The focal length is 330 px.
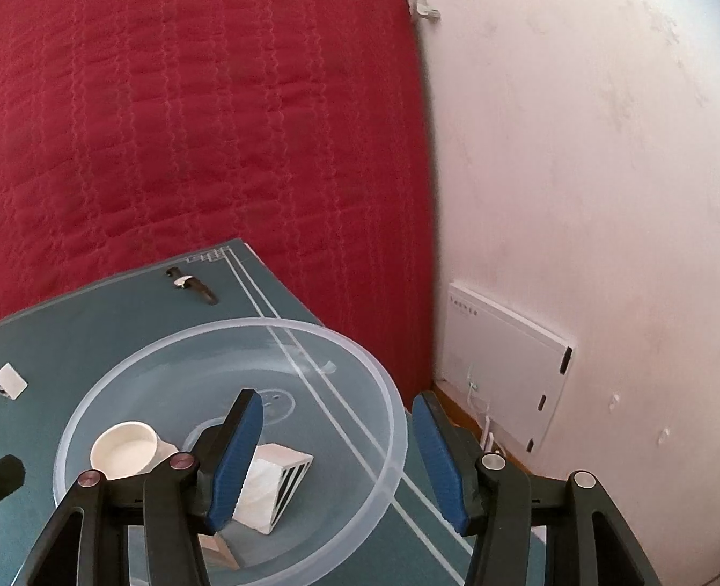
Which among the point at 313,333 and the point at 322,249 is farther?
the point at 322,249

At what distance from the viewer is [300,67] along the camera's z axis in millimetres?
559

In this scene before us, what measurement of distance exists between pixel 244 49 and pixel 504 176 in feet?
1.933

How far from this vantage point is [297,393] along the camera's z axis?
22.8cm

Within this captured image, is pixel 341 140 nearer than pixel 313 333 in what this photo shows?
No

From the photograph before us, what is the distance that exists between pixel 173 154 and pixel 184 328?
1.259 feet

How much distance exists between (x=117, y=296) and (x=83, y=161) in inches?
11.25

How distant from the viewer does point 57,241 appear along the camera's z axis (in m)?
0.433

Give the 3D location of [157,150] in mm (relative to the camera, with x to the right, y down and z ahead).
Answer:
(-368, -272, 490)

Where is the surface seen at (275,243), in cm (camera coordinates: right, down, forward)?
(-17.2, -10.3, 66.1)

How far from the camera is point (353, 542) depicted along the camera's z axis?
0.102 m

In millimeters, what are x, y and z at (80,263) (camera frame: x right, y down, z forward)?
(-535, -65, 471)

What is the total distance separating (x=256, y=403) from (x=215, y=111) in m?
0.610

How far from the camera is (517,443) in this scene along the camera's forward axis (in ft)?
2.417

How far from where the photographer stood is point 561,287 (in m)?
0.572

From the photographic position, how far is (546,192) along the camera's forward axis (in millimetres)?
547

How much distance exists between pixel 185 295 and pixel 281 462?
0.331 m

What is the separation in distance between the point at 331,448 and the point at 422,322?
78.4cm

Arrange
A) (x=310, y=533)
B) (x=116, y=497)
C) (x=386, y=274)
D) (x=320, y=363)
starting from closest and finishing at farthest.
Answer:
(x=116, y=497)
(x=310, y=533)
(x=320, y=363)
(x=386, y=274)

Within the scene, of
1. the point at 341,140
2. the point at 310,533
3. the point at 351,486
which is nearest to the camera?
the point at 310,533

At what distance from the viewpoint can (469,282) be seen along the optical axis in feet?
2.691

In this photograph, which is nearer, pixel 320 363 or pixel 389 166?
pixel 320 363

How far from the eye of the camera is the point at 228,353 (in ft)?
0.833
